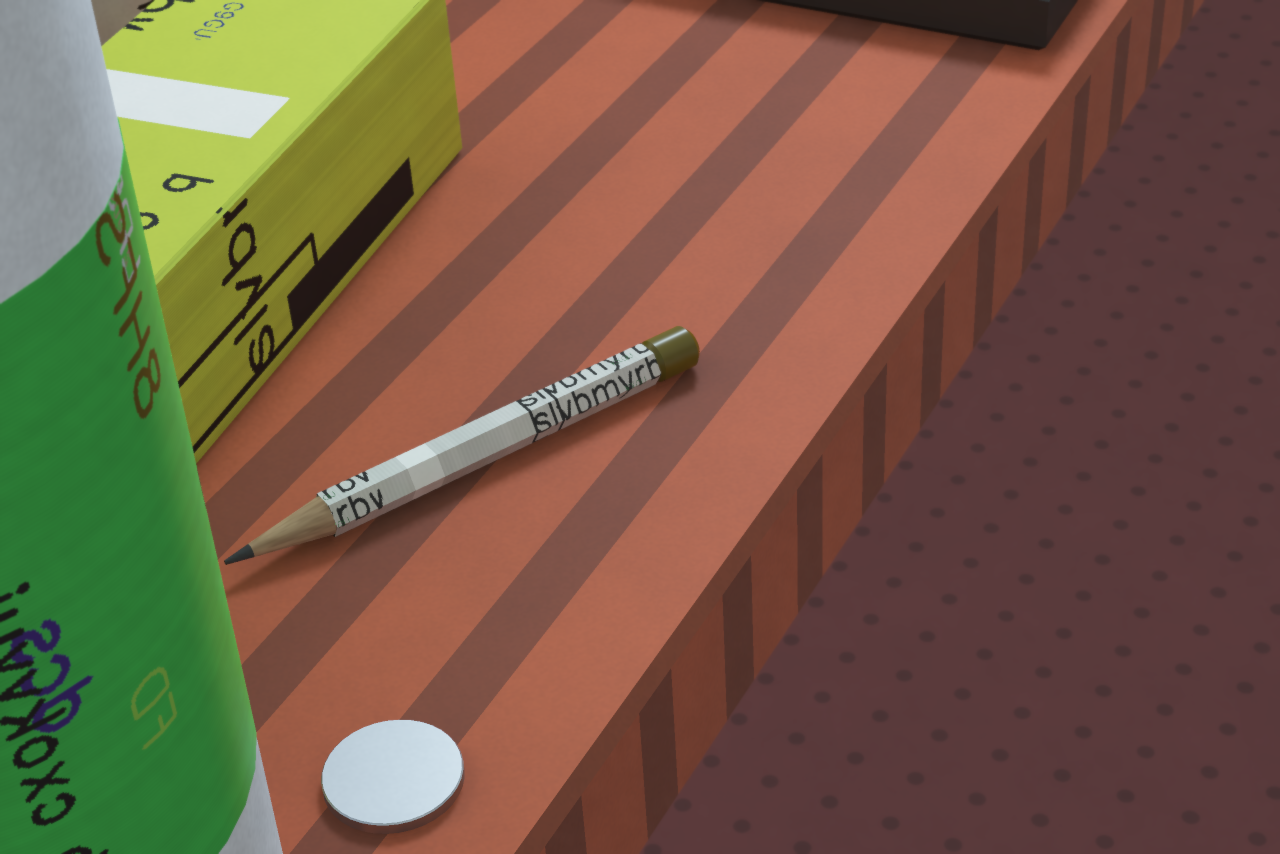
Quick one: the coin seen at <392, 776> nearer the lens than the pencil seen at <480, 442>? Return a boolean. True
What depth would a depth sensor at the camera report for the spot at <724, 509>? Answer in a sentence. Seen from the camera, the spot at <724, 509> lies at a depth of 32.9 centimeters.
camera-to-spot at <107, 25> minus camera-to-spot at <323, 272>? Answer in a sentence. The depth of the spot at <107, 25> exceeds that of the spot at <323, 272> by 7.0 centimeters.
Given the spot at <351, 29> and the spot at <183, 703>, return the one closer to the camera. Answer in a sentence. Looking at the spot at <351, 29> and the spot at <183, 703>, what sits nearer the lens is the spot at <183, 703>.
